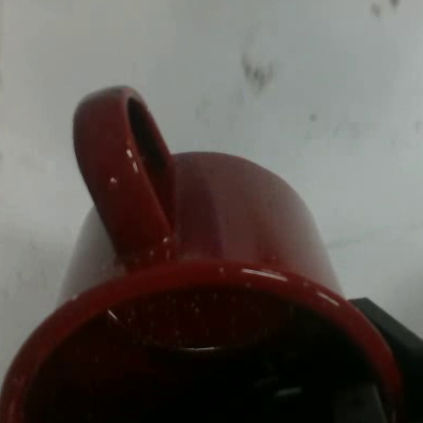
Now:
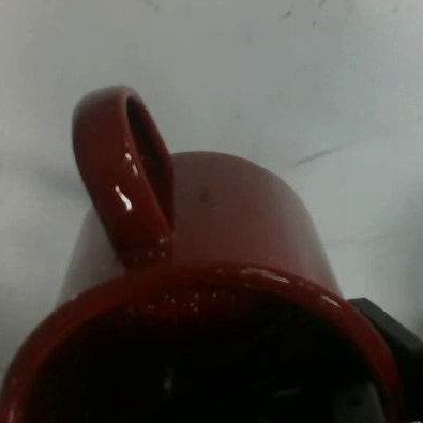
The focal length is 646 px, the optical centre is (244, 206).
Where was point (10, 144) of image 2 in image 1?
[77, 213]
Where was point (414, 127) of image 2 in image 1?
[404, 233]
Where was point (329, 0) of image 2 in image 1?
[342, 128]
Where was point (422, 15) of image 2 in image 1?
[413, 146]
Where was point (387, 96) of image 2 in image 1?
[383, 206]
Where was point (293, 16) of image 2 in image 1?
[313, 137]
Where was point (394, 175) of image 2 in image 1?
[385, 269]
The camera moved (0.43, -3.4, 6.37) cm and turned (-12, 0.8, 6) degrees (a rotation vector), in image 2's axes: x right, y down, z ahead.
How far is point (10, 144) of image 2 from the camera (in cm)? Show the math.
In image 1: (77, 213)
Lens distortion: small
Without the rotation = (77, 213) rotated by (12, -0.8, -6) degrees = (59, 95)
Disparity in x = 59 − 10 = 49 px
Pixels from centre = 59 − 244 = -185 px
Depth = (focal length × move right − pixels from centre × move ahead) ÷ disparity = (646 × 0.43 − (-185) × 6.37) ÷ 49 = (277.78 − (-1178.45)) ÷ 49 = 1456.23 ÷ 49 = 29.7 cm
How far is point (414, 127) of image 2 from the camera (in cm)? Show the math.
In image 1: (404, 233)
Lens distortion: small
Without the rotation = (404, 233) rotated by (12, -0.8, -6) degrees = (392, 80)
Disparity in y = 80 − 127 = -47 px
Pixels from centre = 80 − 206 = -126 px
Depth = (focal length × move down − pixels from centre × move ahead) ÷ disparity = (646 × (-3.4) − (-126) × 6.37) ÷ (-47) = (-2196.4 − (-802.62)) ÷ (-47) = -1393.78 ÷ (-47) = 29.7 cm
